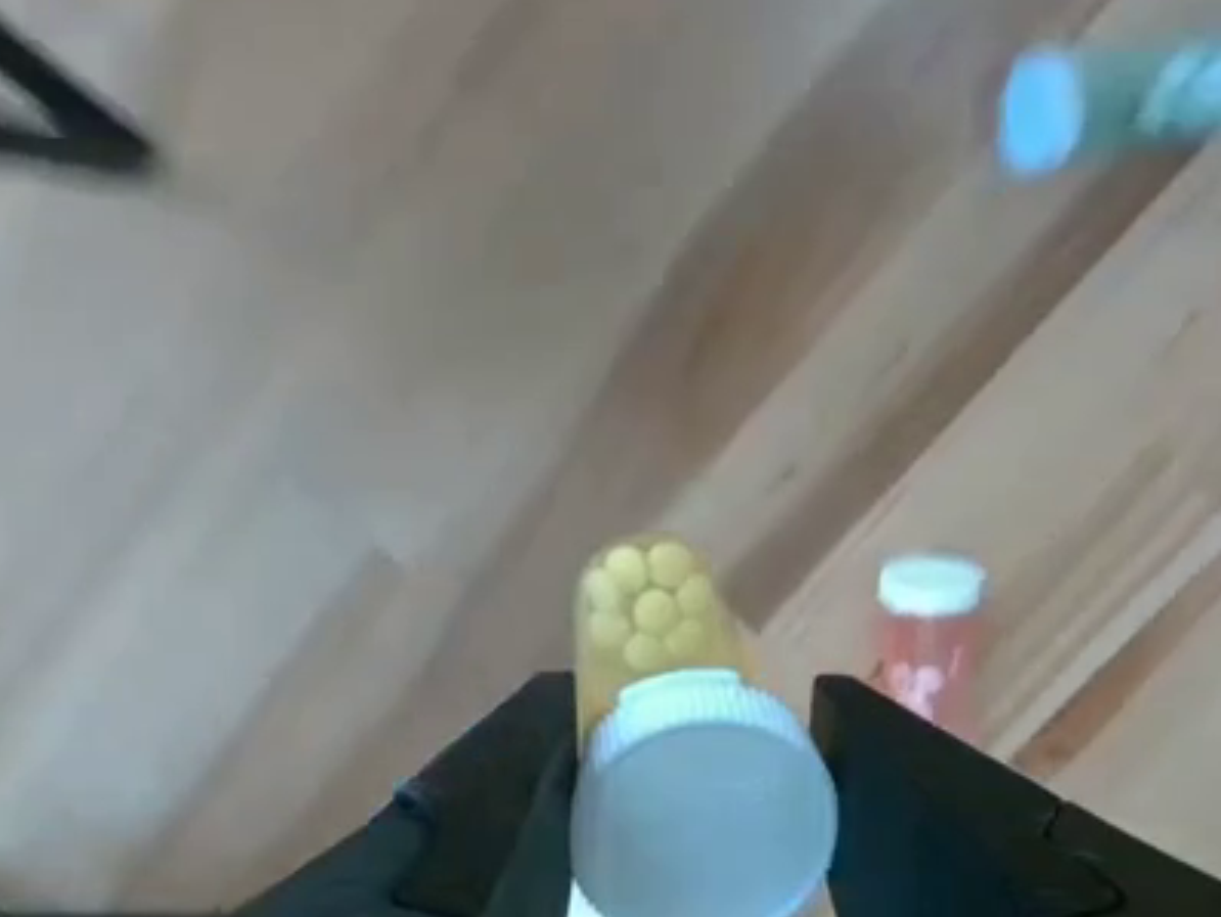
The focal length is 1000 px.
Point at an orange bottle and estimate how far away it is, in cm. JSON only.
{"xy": [931, 584], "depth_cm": 26.8}
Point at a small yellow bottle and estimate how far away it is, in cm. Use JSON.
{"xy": [707, 805], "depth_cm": 8.9}
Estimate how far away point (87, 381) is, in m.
0.264
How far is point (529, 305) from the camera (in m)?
0.261
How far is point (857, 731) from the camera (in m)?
0.089
